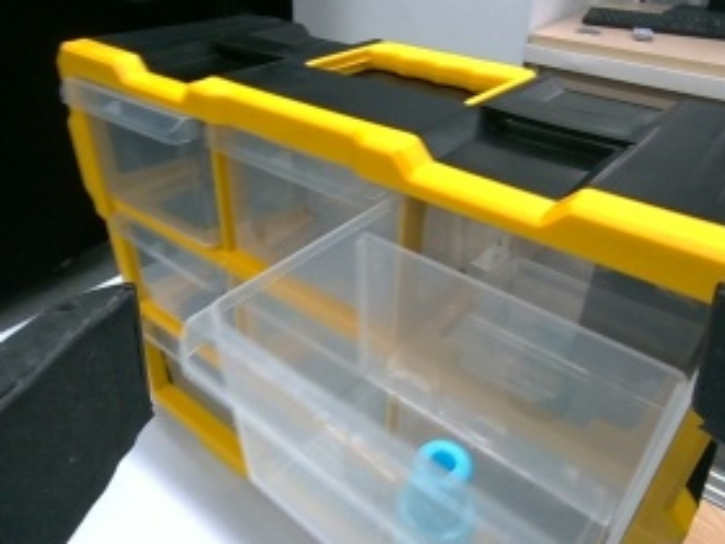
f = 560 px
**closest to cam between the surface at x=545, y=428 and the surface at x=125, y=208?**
Pretty sure it's the surface at x=545, y=428.

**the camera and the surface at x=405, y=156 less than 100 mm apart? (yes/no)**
No

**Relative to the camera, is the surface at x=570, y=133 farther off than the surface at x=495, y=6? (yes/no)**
No

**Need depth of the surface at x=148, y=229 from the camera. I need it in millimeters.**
Its depth is about 371 mm.

